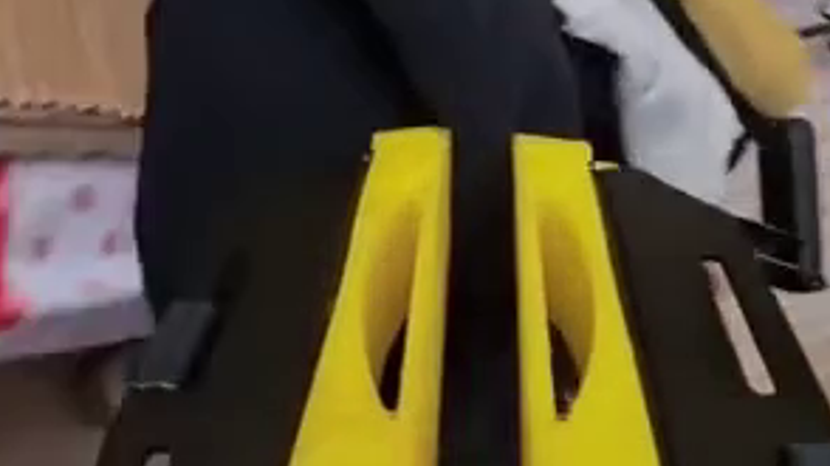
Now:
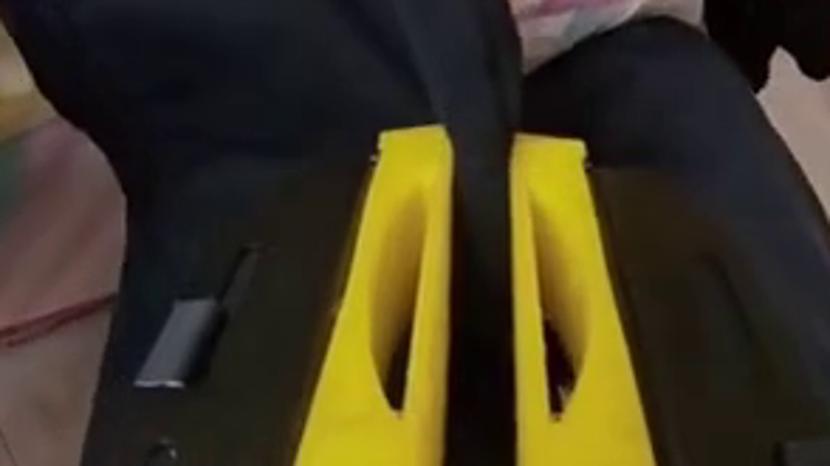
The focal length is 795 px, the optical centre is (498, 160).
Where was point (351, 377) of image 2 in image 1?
moved
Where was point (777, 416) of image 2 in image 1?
on the gripper
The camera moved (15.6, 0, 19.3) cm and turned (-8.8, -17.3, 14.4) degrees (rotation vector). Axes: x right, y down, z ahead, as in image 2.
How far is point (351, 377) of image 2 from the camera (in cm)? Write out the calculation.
Match in image 1: it moved, so can't triangulate
Estimated depth ≈ 8.2 cm
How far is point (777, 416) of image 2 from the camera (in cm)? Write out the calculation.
Match in image 1: it moves with the camera, so can't triangulate
Estimated depth ≈ 7.9 cm
